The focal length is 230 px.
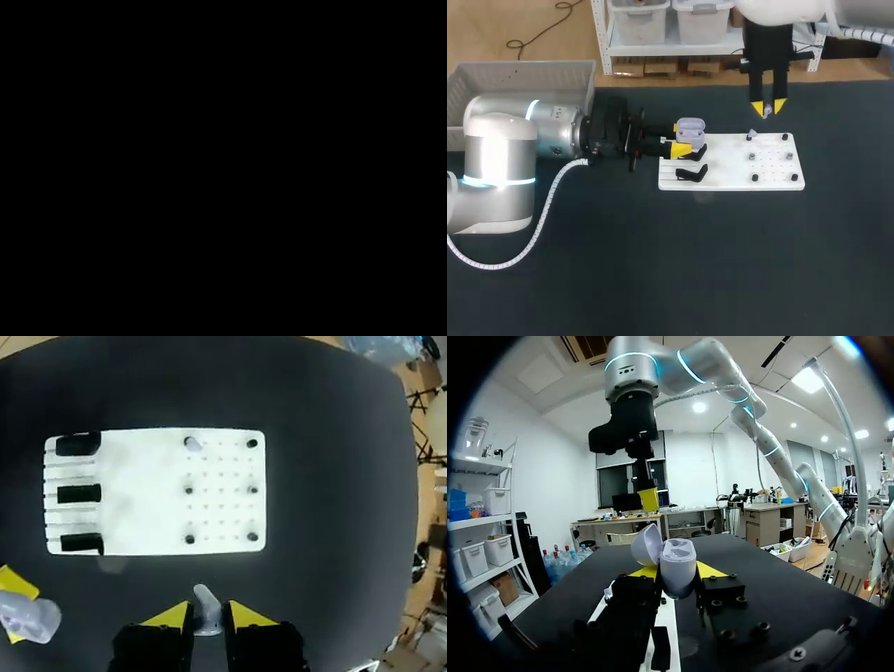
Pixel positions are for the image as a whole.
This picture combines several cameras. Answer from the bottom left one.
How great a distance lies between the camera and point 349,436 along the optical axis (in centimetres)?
33.1

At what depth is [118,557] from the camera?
273mm

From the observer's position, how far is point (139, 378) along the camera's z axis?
0.267 meters

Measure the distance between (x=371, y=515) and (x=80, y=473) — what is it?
45.0cm

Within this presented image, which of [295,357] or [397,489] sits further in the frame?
[397,489]

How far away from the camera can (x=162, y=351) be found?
0.270 metres

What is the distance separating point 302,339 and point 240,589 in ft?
1.371

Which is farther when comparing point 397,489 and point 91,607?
point 397,489

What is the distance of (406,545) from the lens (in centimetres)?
37.7

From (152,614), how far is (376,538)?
390 mm

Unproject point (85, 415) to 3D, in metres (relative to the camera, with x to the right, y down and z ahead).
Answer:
(-0.182, -0.121, 0.255)

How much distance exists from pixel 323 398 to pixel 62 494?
392 mm

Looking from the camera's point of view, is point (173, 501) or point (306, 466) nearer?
point (173, 501)

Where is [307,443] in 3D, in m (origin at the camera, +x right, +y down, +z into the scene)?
(0.122, -0.089, 0.315)

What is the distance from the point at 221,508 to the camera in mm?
290

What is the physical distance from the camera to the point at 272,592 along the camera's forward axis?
0.315m

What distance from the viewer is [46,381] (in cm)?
23.7
